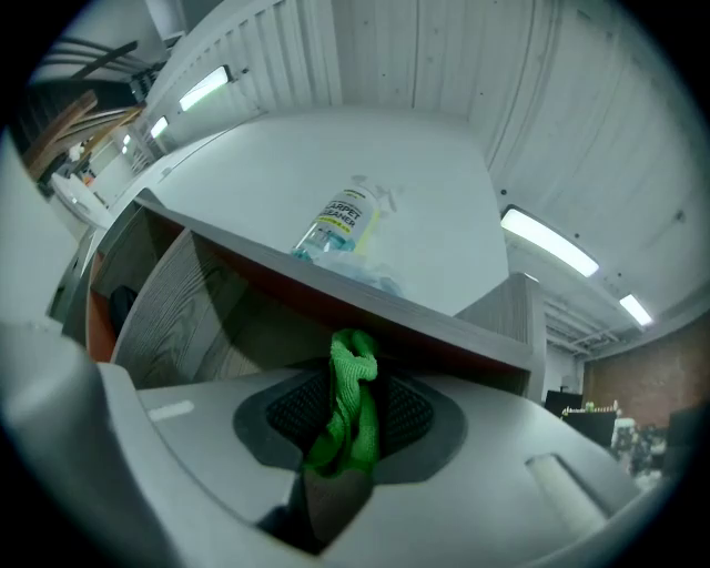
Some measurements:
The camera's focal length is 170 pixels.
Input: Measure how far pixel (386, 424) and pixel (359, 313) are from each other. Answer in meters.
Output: Straight-line distance, pixel (386, 424) to pixel (359, 313): 0.067m.
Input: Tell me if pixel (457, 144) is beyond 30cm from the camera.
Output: yes
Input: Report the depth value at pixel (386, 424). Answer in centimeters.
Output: The z-distance from the camera to pixel (386, 424) is 7.5cm.
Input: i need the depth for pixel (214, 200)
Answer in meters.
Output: Along the camera's viewing axis, pixel (214, 200) is 0.347m out.
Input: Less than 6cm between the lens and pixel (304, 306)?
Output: no
